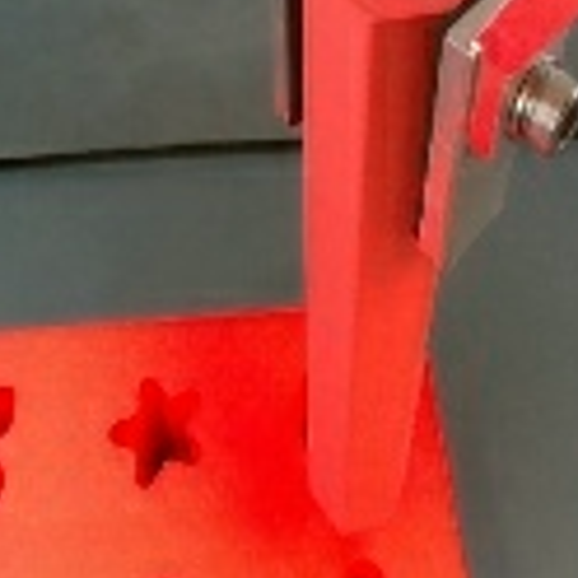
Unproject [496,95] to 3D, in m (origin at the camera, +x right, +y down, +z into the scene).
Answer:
(0.030, -0.021, 0.105)

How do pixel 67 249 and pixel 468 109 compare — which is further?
pixel 67 249

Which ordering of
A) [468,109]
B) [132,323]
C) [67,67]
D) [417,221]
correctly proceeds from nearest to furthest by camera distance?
[468,109] < [417,221] < [132,323] < [67,67]

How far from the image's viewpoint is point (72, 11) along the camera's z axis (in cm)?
42.0

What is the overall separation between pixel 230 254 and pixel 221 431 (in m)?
0.122

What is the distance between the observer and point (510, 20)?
0.345ft

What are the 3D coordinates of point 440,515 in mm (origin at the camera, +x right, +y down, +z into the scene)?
(59, 65, 278)

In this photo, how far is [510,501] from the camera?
333mm

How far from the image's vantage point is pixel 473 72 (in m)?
0.106

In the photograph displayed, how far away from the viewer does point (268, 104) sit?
1.431 feet

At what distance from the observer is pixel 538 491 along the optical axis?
0.335 meters

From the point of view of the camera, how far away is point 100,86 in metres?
0.429

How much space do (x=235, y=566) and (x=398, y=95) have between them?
183 mm

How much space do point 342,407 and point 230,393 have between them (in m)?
0.128

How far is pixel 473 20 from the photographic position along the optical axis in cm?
10.6

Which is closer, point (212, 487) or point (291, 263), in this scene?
point (212, 487)

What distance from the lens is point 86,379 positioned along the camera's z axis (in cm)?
30.8

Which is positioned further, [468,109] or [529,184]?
[529,184]

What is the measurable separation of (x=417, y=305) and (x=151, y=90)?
0.301 m

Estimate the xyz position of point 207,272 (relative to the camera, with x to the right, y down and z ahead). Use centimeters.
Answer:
(-4.3, -0.7, 39.8)

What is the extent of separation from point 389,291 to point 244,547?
0.461 feet

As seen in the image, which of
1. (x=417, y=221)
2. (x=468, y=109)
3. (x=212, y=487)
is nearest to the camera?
(x=468, y=109)
